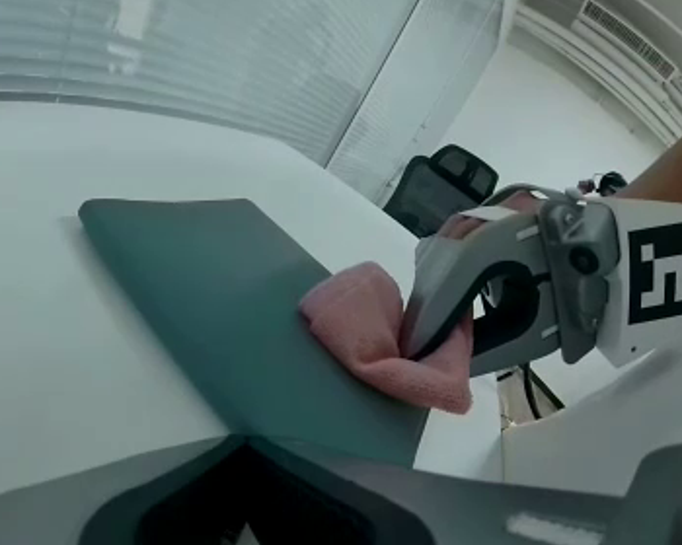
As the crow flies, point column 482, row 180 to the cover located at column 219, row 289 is 58.3 in.
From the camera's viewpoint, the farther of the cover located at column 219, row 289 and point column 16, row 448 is the cover located at column 219, row 289.
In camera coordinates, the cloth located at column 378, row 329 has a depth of 7.0 in.
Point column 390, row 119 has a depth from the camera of 52.7 in.
